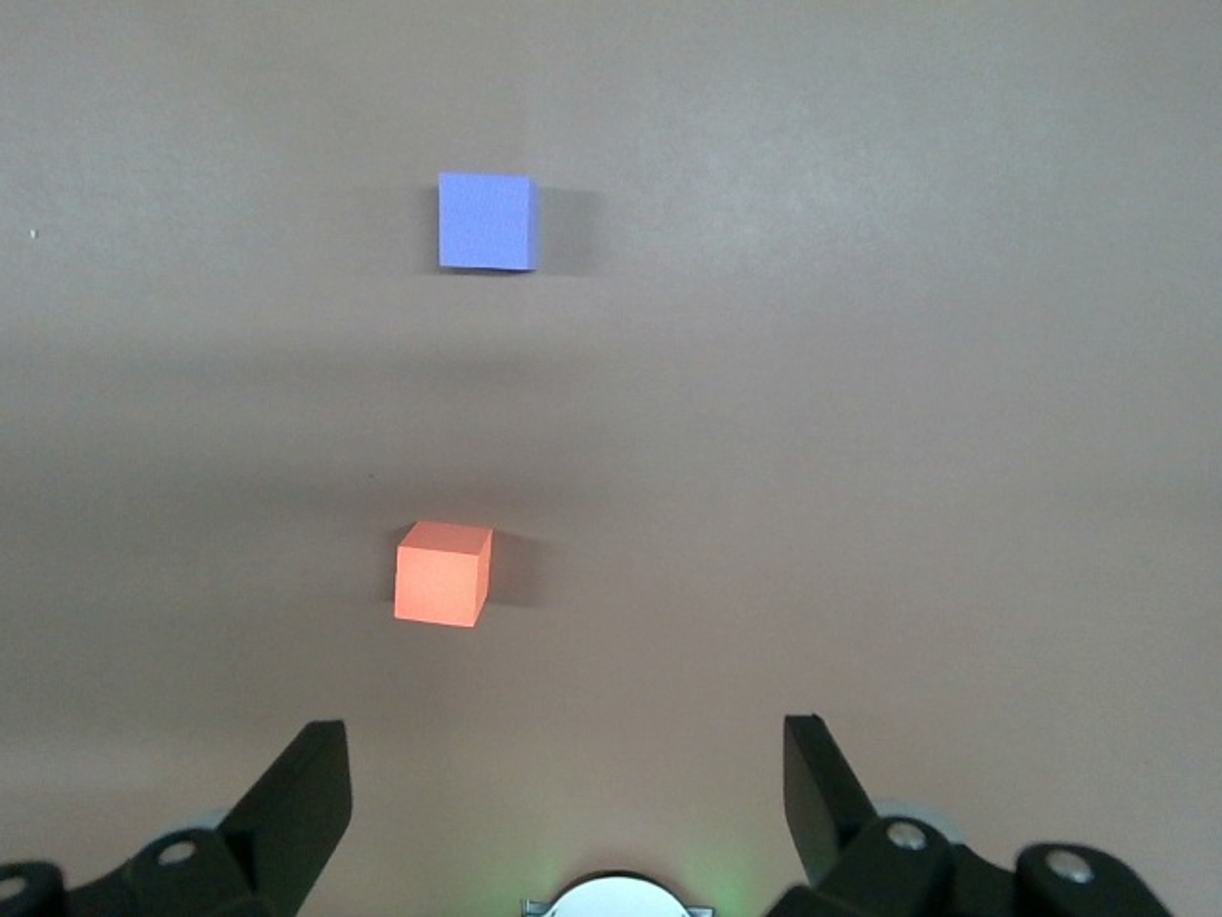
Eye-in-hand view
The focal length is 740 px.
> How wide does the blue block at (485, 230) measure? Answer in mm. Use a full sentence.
Edge to edge, the blue block at (485, 230) spans 63 millimeters.
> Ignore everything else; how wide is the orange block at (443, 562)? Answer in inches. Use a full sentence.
The orange block at (443, 562) is approximately 2.6 inches in width.
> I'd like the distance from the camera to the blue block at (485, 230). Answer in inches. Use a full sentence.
Relative to the camera, the blue block at (485, 230) sits at a depth of 19.3 inches.
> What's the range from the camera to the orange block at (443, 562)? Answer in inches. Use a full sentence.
The depth of the orange block at (443, 562) is 21.7 inches.
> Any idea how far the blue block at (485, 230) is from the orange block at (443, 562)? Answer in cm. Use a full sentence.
The real-world distance between the blue block at (485, 230) and the orange block at (443, 562) is approximately 24.1 centimeters.
